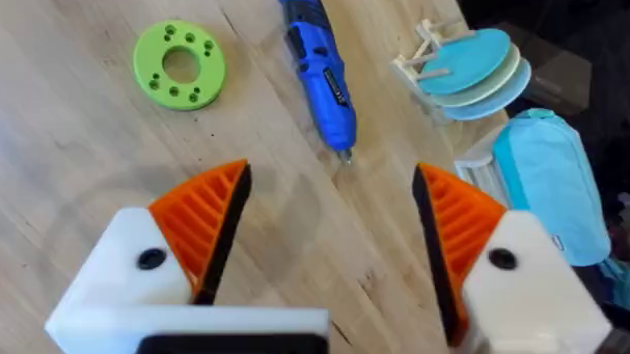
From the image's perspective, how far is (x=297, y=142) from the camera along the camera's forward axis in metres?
0.47

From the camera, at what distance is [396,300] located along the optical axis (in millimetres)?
544

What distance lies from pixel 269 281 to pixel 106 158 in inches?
8.90

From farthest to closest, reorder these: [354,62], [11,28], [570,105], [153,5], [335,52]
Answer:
[570,105] → [354,62] → [335,52] → [153,5] → [11,28]

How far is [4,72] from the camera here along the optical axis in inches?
13.61

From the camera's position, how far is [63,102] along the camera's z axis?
1.199 feet

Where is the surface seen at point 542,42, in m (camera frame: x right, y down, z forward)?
(1.042, -0.620, 1.720)

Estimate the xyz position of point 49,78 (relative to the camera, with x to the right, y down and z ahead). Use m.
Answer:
(-0.251, -0.093, 0.360)

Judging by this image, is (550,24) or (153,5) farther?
(550,24)

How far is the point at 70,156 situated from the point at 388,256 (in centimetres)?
40.0

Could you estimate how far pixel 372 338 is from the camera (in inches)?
20.83

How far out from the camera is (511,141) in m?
0.51

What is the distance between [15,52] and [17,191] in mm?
128

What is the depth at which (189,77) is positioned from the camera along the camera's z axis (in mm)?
408

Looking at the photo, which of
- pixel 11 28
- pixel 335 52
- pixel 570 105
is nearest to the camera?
pixel 11 28

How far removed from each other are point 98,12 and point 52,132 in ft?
0.41

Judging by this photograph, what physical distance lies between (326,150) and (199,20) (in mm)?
209

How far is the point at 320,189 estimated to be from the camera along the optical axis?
484 mm

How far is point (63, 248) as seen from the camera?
37.3 cm

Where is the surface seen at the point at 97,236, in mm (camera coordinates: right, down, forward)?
(-218, 59, 384)

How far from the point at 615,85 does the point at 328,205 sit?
98.83 inches

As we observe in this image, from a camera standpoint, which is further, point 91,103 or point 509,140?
point 509,140

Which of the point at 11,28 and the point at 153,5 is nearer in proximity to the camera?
the point at 11,28
